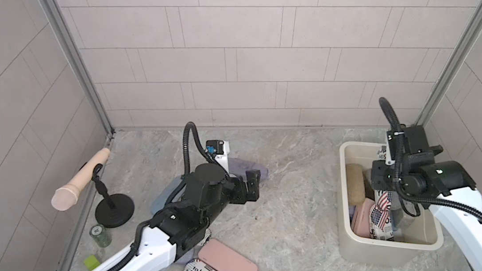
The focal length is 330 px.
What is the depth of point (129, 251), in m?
0.497
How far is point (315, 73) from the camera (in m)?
1.090
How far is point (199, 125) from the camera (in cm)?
127.0
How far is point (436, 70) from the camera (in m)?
1.069
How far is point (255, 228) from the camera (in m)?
0.963
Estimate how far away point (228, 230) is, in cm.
96.0
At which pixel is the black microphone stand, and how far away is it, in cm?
(111, 212), 96.5 cm
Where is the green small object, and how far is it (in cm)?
(102, 237), 87.5 cm
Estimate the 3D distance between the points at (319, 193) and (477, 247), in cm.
59.8
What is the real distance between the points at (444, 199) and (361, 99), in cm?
73.7
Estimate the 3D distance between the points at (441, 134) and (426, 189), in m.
0.733
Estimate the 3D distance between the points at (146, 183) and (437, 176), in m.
0.837
